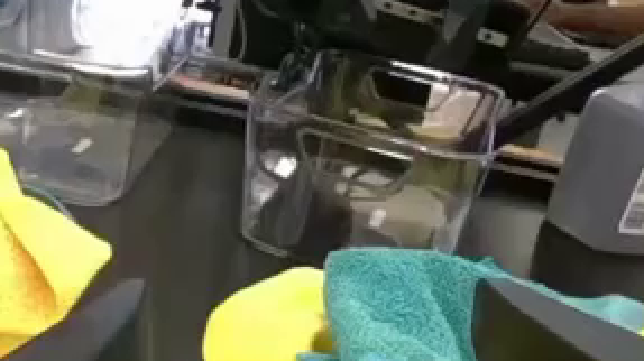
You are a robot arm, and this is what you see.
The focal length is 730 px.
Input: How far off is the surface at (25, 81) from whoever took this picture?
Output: 20.8 inches
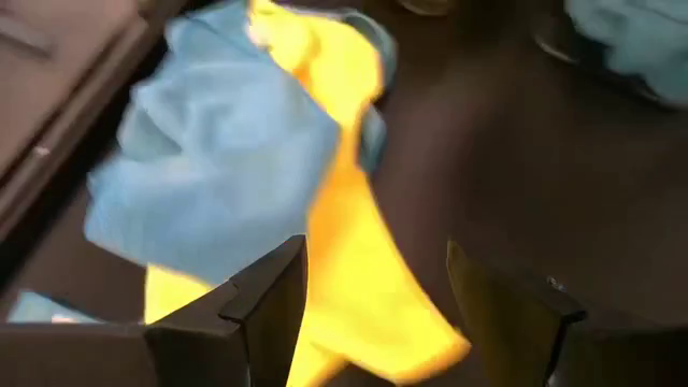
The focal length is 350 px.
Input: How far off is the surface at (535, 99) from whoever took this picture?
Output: 11.4 inches
